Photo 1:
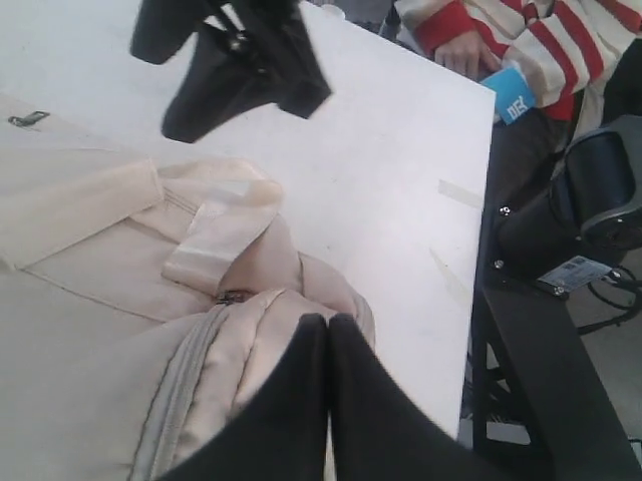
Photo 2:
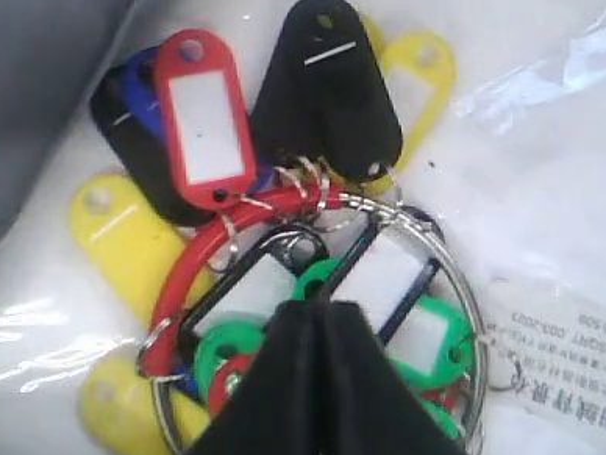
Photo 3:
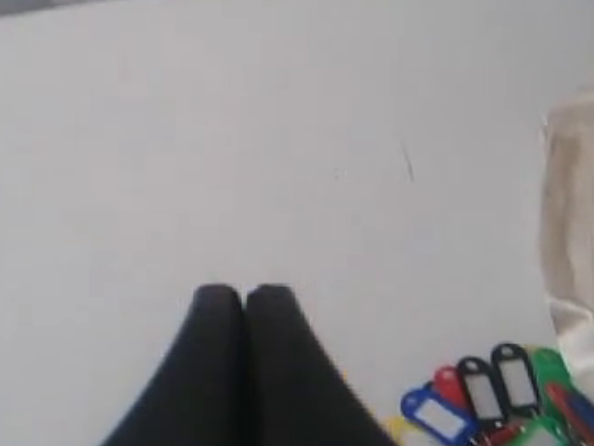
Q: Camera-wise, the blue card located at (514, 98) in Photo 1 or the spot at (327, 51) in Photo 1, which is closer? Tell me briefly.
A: Closer: the spot at (327, 51) in Photo 1
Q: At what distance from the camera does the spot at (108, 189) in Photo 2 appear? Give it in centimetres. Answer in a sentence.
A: I'd say 20.1 cm.
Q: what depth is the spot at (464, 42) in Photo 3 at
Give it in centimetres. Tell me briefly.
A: Looks like 73.3 cm.
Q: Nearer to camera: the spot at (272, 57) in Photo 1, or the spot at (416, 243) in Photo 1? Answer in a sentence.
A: I'd say the spot at (272, 57) in Photo 1.
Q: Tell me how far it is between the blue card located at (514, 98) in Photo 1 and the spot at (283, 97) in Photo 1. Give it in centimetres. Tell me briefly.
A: 66.2 cm or so.
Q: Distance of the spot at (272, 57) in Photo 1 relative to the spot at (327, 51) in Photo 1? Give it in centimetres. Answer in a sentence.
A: They're about 37.5 cm apart.
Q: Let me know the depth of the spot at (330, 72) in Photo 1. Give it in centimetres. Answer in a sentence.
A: It's roughly 57.4 cm from the lens.
